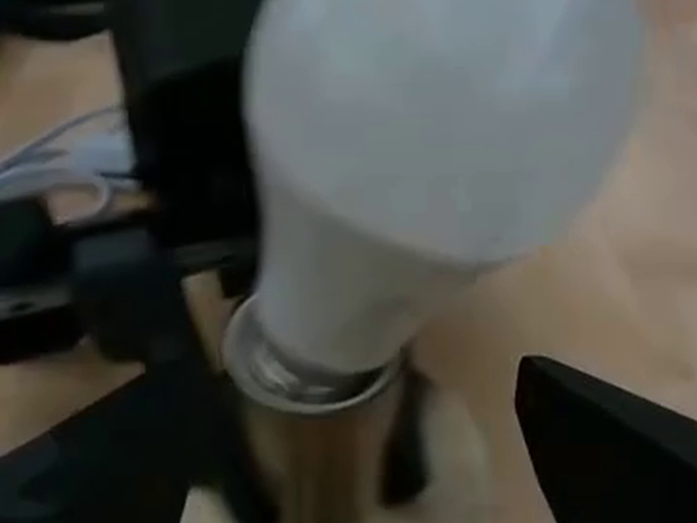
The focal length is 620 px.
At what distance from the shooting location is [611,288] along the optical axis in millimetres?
255

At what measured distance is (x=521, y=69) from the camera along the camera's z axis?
67mm

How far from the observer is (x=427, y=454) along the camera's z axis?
18.8cm

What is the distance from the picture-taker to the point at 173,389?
0.286 ft

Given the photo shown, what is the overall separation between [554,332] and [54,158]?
0.856 ft

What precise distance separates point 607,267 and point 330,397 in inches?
7.08

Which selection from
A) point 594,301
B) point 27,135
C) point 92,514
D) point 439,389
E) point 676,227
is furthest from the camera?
point 27,135

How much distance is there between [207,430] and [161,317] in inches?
1.22

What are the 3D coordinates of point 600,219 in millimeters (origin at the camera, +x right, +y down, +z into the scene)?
(111, -19, 287)

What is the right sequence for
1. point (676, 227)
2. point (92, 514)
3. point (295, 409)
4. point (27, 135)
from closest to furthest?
point (92, 514) → point (295, 409) → point (676, 227) → point (27, 135)

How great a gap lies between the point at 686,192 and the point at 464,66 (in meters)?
0.275

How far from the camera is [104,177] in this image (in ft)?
1.011

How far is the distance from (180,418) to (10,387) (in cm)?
16.3

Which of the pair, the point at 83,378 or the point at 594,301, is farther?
the point at 594,301

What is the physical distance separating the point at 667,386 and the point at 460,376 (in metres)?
0.070

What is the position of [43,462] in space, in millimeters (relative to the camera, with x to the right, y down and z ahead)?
(-33, 22, 64)

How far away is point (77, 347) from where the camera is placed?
232mm

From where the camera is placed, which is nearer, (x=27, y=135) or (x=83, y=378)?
(x=83, y=378)

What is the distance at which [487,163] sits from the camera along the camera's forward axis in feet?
0.231

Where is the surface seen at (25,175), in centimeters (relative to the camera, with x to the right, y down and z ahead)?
(-16.5, -4.4, 30.5)

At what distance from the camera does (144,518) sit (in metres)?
0.077

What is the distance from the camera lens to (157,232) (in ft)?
0.562

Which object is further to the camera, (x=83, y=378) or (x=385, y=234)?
(x=83, y=378)
